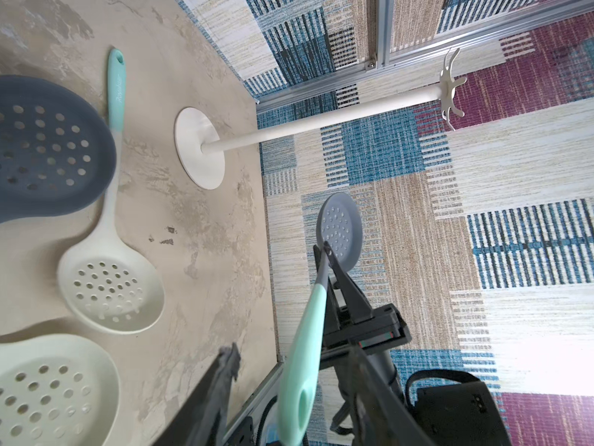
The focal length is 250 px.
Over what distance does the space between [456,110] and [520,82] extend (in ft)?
1.468

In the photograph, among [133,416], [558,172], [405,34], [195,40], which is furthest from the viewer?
[405,34]

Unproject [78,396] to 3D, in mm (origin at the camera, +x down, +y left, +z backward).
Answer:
(133, 179, -205)

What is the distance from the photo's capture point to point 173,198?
1.252 feet

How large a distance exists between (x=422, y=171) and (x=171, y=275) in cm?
60.4

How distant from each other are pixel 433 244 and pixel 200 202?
0.537 meters

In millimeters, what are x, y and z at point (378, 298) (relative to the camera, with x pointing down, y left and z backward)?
(179, -206, -644)

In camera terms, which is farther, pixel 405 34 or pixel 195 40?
pixel 405 34

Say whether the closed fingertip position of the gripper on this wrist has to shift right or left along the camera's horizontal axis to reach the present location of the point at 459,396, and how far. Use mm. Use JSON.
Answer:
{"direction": "right", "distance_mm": 140}

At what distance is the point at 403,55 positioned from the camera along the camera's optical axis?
26.00 inches

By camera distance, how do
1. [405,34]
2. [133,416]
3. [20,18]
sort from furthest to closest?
1. [405,34]
2. [133,416]
3. [20,18]

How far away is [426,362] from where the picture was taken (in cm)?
59.7

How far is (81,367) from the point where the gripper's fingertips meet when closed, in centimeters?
22.9

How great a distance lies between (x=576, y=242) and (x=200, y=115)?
79.6 cm

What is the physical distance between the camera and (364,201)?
26.87 inches

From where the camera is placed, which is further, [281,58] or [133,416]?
[281,58]

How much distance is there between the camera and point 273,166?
2.585ft

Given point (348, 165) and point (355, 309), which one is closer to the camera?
point (355, 309)

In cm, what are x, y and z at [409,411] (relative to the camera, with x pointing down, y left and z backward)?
(16.0, -10.2, -23.2)

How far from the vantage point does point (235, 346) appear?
1.607 ft

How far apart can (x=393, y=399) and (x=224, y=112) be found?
60.4cm

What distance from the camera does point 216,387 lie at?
7.3 cm

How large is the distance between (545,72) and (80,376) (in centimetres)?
94.9

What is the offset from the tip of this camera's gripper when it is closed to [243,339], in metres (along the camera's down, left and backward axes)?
(0.176, 0.109, -0.422)

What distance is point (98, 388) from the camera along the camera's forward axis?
0.214 meters

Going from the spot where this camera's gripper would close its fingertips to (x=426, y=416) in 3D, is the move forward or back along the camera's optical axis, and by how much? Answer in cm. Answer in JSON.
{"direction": "forward", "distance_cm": 12.5}

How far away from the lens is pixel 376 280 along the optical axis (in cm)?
65.0
